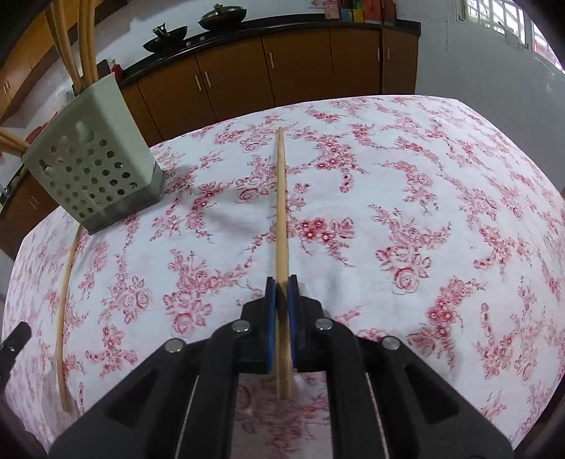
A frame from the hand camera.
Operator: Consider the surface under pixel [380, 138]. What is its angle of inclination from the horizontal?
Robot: 0°
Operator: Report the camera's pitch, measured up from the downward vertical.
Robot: 37°
